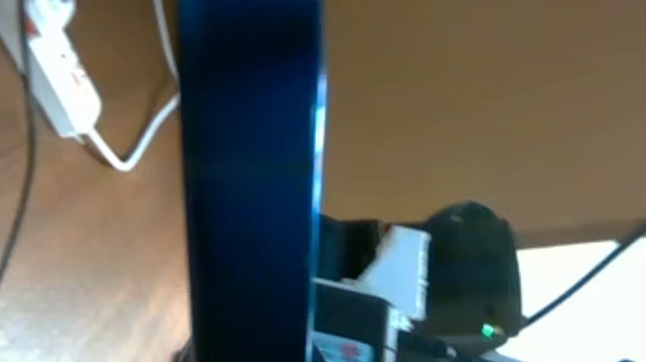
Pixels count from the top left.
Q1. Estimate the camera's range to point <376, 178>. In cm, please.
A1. I'd say 96.5 cm.

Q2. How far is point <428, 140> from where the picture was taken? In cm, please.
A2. The depth is 93.3 cm.

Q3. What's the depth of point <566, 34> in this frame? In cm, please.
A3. Roughly 85.7 cm from the viewpoint.

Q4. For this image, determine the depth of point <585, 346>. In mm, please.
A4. Estimated at 2861 mm.

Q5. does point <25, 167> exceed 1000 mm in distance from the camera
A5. No

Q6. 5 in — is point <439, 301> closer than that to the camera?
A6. No

